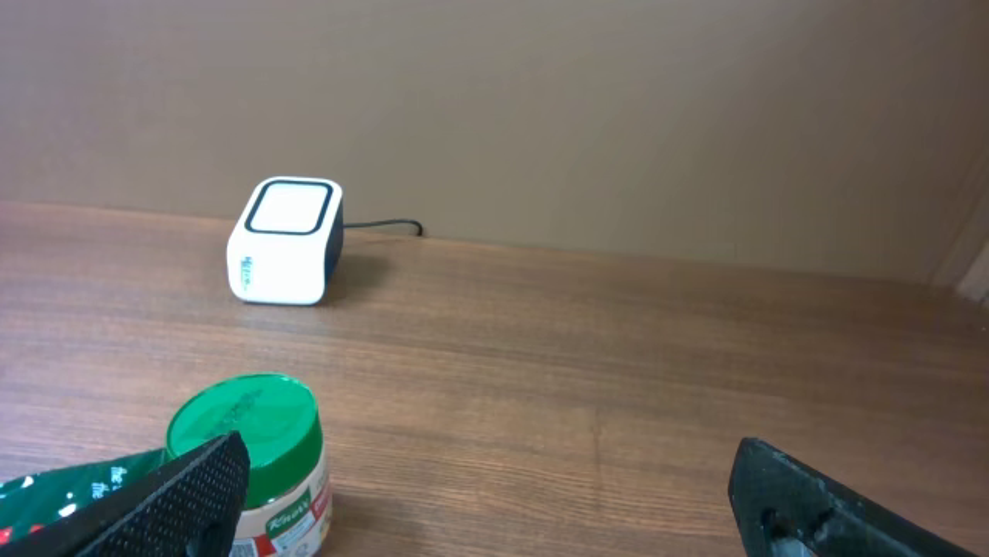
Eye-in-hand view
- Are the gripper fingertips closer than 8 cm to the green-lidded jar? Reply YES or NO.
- NO
